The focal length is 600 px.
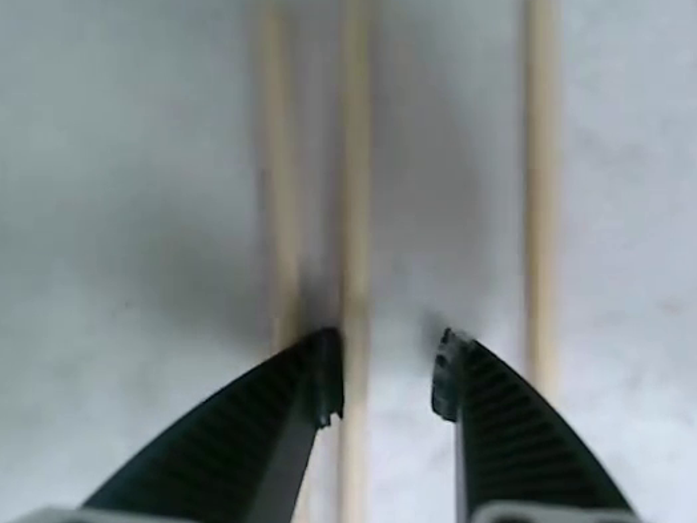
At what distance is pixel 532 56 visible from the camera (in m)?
0.13

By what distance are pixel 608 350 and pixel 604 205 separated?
0.04m

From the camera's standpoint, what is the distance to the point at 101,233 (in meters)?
0.14

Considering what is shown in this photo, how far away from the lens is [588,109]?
0.13m

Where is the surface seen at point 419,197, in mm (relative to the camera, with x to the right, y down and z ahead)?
(16, -14, 135)

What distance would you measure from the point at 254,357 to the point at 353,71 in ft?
0.23

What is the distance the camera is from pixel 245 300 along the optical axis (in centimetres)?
14.1

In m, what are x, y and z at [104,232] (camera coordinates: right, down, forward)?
(-0.054, -0.007, 0.136)

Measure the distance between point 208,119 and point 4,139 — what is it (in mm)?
43

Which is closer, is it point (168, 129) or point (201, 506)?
point (201, 506)

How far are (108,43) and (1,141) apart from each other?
3.1 cm

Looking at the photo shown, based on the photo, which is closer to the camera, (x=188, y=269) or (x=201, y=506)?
(x=201, y=506)

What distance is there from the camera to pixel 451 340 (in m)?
0.14

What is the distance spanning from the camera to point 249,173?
0.14 meters

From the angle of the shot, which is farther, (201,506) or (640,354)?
(640,354)

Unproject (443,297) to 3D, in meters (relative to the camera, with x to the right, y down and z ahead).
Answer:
(0.022, 0.008, 0.140)

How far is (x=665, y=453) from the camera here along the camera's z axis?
15.1 cm

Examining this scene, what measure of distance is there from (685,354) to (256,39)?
125 mm

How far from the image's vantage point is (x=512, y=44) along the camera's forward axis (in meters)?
0.13

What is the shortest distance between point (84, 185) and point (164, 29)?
0.124ft

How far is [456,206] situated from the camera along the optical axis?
0.14 m
